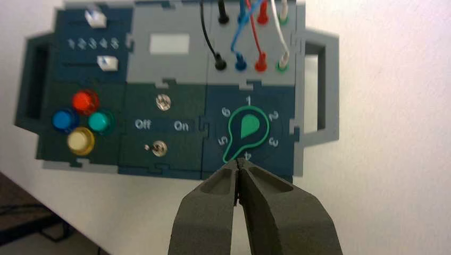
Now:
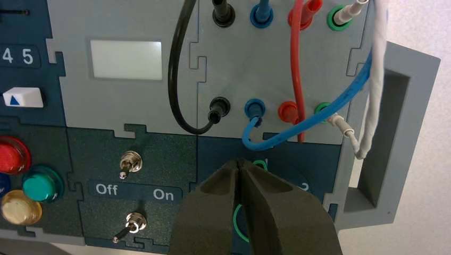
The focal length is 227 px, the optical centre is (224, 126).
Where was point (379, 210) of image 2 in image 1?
[327, 130]
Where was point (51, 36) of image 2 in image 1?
[129, 31]
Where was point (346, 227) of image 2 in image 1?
[307, 145]
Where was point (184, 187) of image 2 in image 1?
[196, 120]
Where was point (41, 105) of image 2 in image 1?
[116, 69]
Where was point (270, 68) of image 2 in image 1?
[249, 44]
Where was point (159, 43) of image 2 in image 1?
[188, 34]
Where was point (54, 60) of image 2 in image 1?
[129, 45]
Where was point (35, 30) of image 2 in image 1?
[122, 30]
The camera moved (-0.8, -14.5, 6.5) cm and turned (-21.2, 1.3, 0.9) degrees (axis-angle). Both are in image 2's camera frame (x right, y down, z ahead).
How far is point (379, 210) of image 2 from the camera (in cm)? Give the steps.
Same point in image 1: (327, 130)
Lens distortion: small
With the camera's turn undone = (327, 130) rotated by (21.2, -1.3, -0.9) degrees = (327, 41)
Disparity in y = 41 − 210 = -169 px
Pixels from centre = 41 − 126 = -85 px
Depth = (focal length × move down − pixels from centre × move ahead) / disparity = (227 × (-14.5) − (-85) × 6.5) / (-169) = (-3291.5 − (-552.5)) / (-169) = -2739 / (-169) = 16.2 cm
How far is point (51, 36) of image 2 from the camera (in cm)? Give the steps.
Same point in image 1: (129, 31)
Lens distortion: small
With the camera's turn undone = (129, 31) rotated by (21.2, -1.3, -0.9) degrees = (92, -92)
Disparity in y = -92 − 36 = -128 px
Pixels from centre = -92 − 126 = -218 px
Depth = (focal length × move down − pixels from centre × move ahead) / disparity = (227 × (-14.5) − (-218) × 6.5) / (-128) = (-3291.5 − (-1417)) / (-128) = -1874.5 / (-128) = 14.6 cm
